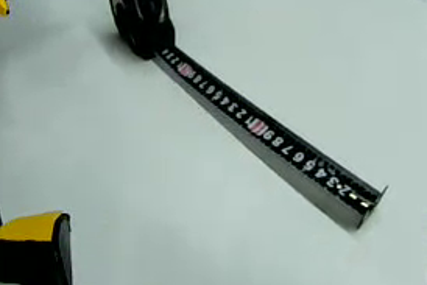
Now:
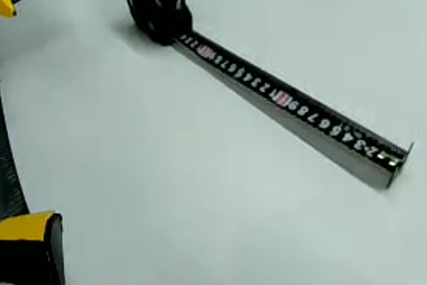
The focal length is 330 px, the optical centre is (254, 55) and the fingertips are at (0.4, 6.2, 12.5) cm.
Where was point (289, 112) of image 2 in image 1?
[263, 143]
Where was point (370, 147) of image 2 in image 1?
[343, 185]
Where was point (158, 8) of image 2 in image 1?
[140, 21]
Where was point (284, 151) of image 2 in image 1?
[257, 182]
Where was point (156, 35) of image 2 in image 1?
[137, 48]
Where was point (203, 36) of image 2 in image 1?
[184, 53]
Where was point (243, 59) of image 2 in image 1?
[222, 82]
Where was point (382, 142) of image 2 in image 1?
[355, 181]
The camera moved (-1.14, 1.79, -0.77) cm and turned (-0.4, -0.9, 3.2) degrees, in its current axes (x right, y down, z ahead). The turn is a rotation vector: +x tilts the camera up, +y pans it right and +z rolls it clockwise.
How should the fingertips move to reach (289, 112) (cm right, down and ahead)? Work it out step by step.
Same point in image 1: (263, 143)
Lens distortion: small
With the camera's turn undone = (263, 143) rotated by (0.4, 0.9, -3.2) degrees = (273, 140)
Disparity in y = 140 - 112 = 28 px
Pixels from centre = 140 - 55 = 85 px
Depth = (focal length * move down - pixels from centre * move ahead) / disparity = (330 * 1.79 - 85 * (-0.77)) / 28 = (590.7 - (-65.45)) / 28 = 656.15 / 28 = 23.4 cm
Right of the camera = (x - centre x) * depth / focal length = (289 - 254) * 23.4 / 330 = 2.5 cm
Down from the camera = (y - centre y) * depth / focal length = (112 - 55) * 23.4 / 330 = 4.0 cm
From the fingertips = (right, down, depth) - fingertips = (2.5, 4.0, 23.4) - (0.4, 6.2, 12.5) = (2.1, -2.2, 10.9) cm
Between the fingers? no
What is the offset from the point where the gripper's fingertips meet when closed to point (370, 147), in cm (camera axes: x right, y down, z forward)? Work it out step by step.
Same point in image 1: (343, 185)
Lens distortion: too large to triangulate
Depth: about 19.6 cm
Right of the camera: about 7.3 cm
Down from the camera: about 5.8 cm
From the fingertips = (right, down, depth) - fingertips = (7.3, 5.8, 19.6) - (0.4, 6.2, 12.5) = (6.9, -0.4, 7.1) cm
Between the fingers? no
